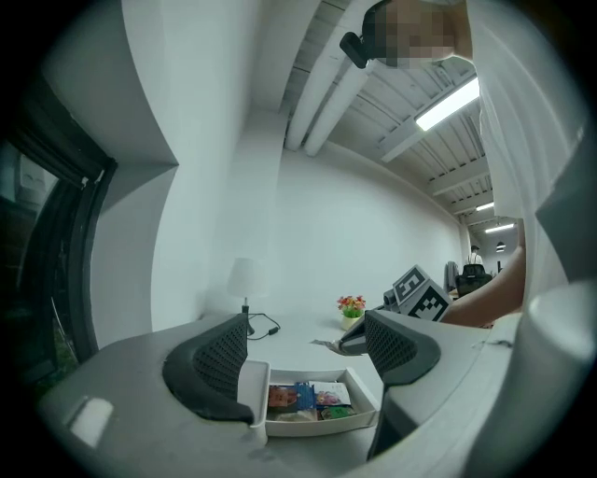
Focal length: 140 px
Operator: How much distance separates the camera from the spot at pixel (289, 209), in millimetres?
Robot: around 1271 mm
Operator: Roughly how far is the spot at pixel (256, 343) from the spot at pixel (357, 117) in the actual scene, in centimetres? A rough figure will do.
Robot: around 238 cm
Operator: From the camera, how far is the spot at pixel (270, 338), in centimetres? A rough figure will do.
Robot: around 57 cm
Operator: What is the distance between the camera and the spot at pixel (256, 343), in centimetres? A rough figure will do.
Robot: around 52 cm
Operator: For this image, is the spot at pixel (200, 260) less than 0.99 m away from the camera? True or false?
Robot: true
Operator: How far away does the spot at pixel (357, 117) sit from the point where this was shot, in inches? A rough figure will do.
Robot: around 55 in
